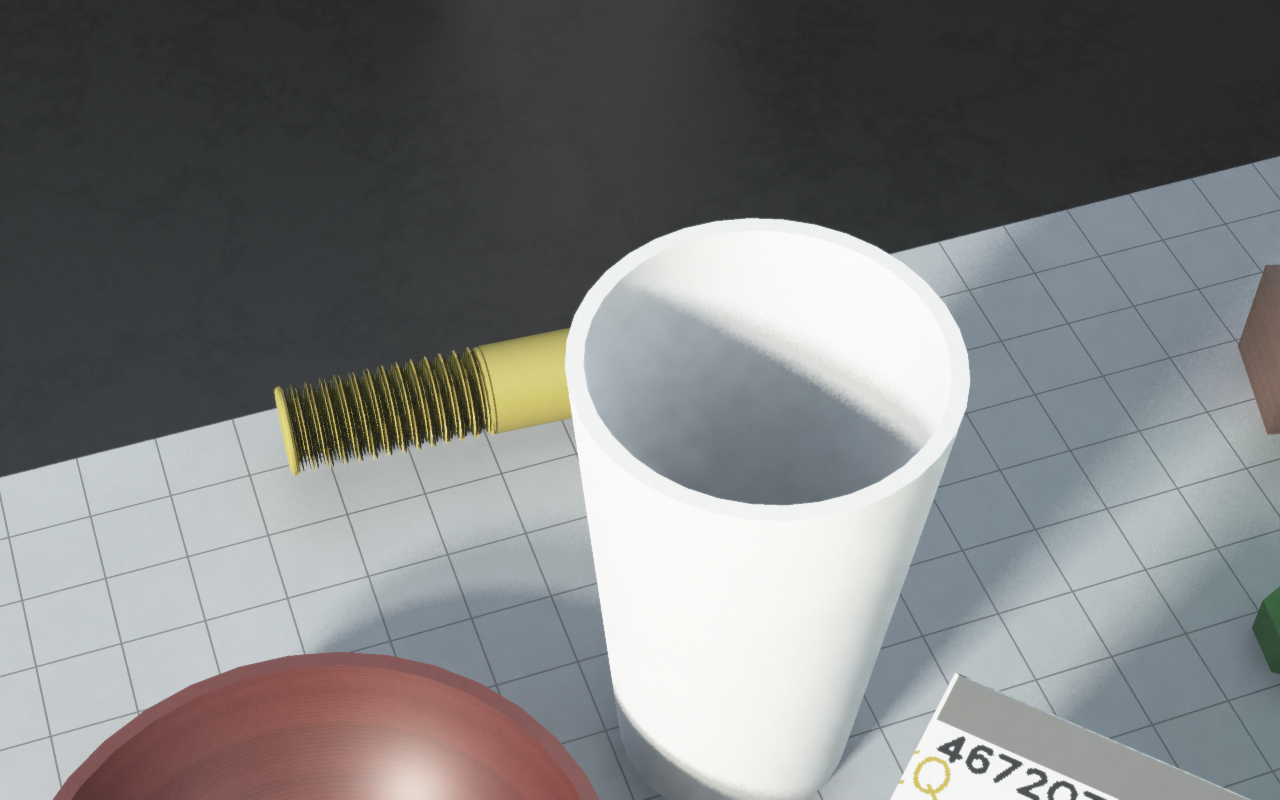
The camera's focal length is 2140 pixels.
[INFO] larger camera distance the point at column 114, row 332 or the cup at column 757, row 418: The point at column 114, row 332
[INFO] farther-by the point at column 573, row 447 vs the point at column 89, row 772: 0.091 m
[INFO] more distant of the point at column 267, row 740 / the point at column 726, row 553: The point at column 267, row 740
[INFO] the point at column 685, row 633 distance to camera: 0.359 m
[INFO] the point at column 742, row 646 distance to camera: 0.357 m
[INFO] the cup at column 757, row 418 → the point at column 685, row 633 length: 0.054 m
